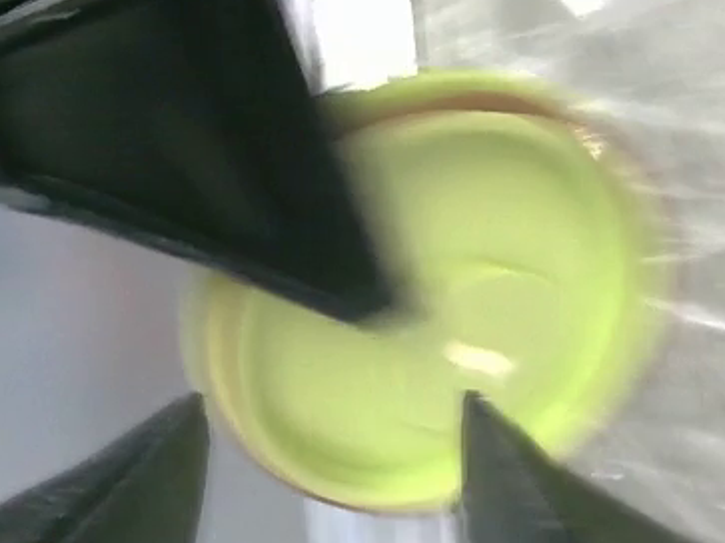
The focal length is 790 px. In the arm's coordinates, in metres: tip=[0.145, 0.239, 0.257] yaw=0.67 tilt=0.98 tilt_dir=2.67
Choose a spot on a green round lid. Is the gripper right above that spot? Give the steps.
Green round lid: at (518, 236)
Going straight down, the gripper lands at: (455, 388)
Error right in the picture ≈ 0.017 m
Error up in the picture ≈ 0.038 m
Picture right, in the arm's axes = (cos(yaw), sin(yaw)) = (cos(0.67), sin(0.67)) = (0.784, 0.621)
Picture up, in the arm's axes = (-sin(yaw), cos(yaw)) = (-0.621, 0.784)
Move = error right × picture right + error up × picture up = 0.017 × (0.784, 0.621) + 0.038 × (-0.621, 0.784) = (-0.010, 0.040) m
Target = tip + move = (0.145, 0.239) + (-0.010, 0.040) = (0.135, 0.279) m
Distance to move = √((-0.010)² + 0.040²) = 0.041 m
Lined up (within 0.02 m)? 0.041 ≥ 0.02, so no
